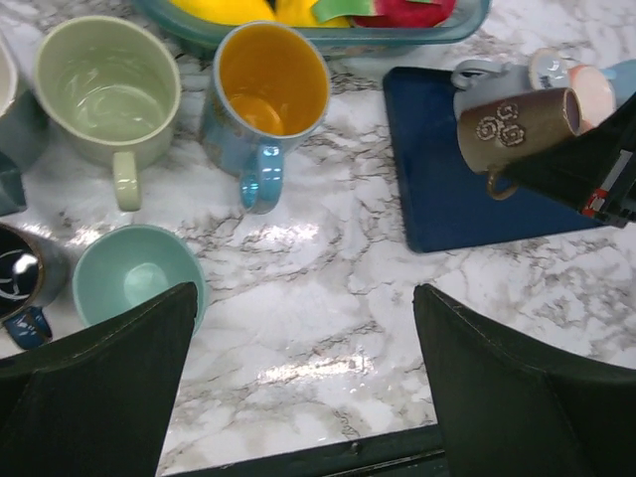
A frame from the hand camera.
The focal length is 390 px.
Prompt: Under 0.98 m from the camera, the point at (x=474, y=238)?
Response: yes

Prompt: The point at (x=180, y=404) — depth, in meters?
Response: about 0.334 m

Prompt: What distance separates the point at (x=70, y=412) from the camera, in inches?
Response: about 3.0 in

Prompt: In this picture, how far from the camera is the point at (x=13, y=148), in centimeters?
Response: about 24.9 cm

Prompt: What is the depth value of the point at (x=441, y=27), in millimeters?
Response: about 376 mm

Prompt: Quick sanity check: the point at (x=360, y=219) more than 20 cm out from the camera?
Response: yes

